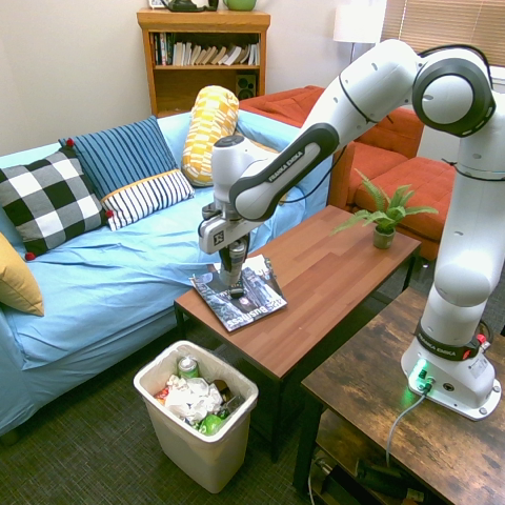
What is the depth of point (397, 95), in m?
0.690
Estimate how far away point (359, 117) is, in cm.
72.5
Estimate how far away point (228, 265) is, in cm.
107.8
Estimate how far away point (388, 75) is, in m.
0.670
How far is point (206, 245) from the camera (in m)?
0.973
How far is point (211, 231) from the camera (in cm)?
95.7
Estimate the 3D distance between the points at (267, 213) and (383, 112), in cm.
28.0
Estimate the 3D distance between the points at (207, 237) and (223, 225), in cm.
4.8
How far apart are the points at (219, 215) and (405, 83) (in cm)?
48.1
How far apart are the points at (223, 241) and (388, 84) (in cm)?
50.3
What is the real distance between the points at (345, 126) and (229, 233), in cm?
39.2
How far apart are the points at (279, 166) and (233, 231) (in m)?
0.281
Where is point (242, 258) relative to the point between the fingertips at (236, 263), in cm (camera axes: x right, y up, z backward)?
1.7, 1.4, -0.7
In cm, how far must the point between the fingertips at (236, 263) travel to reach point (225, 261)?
4.4
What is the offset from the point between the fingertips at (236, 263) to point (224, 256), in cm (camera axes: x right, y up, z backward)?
-2.7, 2.0, 5.0
